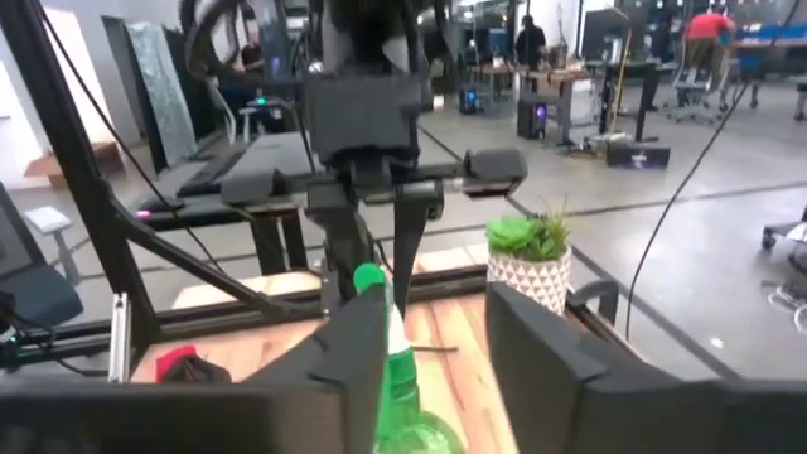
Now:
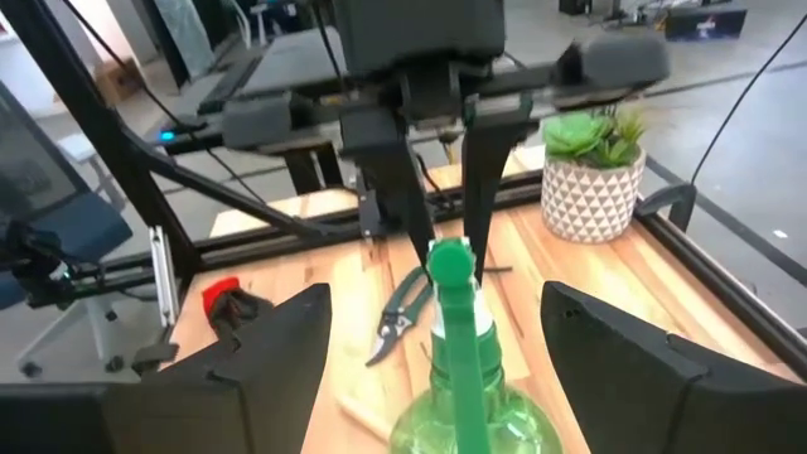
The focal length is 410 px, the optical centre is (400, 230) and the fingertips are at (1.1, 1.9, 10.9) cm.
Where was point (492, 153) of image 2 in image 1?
[412, 217]
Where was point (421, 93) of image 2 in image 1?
[363, 174]
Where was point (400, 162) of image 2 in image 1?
[348, 222]
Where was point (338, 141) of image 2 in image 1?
[304, 205]
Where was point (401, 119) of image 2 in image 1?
[352, 193]
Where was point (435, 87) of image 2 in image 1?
[373, 171]
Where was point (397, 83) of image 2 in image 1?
[348, 168]
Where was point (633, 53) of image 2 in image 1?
[503, 157]
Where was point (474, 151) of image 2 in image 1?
[400, 215]
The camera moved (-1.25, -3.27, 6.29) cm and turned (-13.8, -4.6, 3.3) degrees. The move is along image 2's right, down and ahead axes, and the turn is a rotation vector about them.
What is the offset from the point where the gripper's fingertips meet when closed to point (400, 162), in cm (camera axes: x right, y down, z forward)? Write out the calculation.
Match in image 1: (348, 222)
Lens distortion: small
Without the rotation = (348, 222) rotated by (13.8, 4.6, -3.3) degrees = (377, 123)
Disparity in y = 123 - 162 = -39 px
Pixels from centre = 123 - 230 = -107 px
Depth = (focal length · move down - pixels from centre · move ahead) / disparity = (410 · (-3.27) - (-107) · 6.29) / (-39) = (-1340.7 - (-673.03)) / (-39) = -667.67 / (-39) = 17.1 cm
Right of the camera = (x - centre x) · depth / focal length = (400 - 400) · 17.1 / 410 = 0.0 cm
Down from the camera = (y - centre y) · depth / focal length = (162 - 230) · 17.1 / 410 = -2.8 cm
From the fingertips = (right, down, depth) - fingertips = (0.0, -2.8, 17.1) - (1.1, 1.9, 10.9) = (-1.1, -4.7, 6.2) cm
Between the fingers? no
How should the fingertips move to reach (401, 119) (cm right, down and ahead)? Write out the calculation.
Match in image 1: (352, 193)
Lens distortion: small
Without the rotation = (352, 193) rotated by (13.8, 4.6, -3.3) degrees = (379, 92)
Disparity in y = 92 - 119 = -27 px
Pixels from centre = 92 - 230 = -138 px
Depth = (focal length · move down - pixels from centre · move ahead) / disparity = (410 · (-3.27) - (-138) · 6.29) / (-27) = (-1340.7 - (-868.02)) / (-27) = -472.68 / (-27) = 17.5 cm
Right of the camera = (x - centre x) · depth / focal length = (401 - 400) · 17.5 / 410 = 0.0 cm
Down from the camera = (y - centre y) · depth / focal length = (119 - 230) · 17.5 / 410 = -4.7 cm
From the fingertips = (right, down, depth) - fingertips = (0.0, -4.7, 17.5) - (1.1, 1.9, 10.9) = (-1.1, -6.6, 6.6) cm
Between the fingers? no
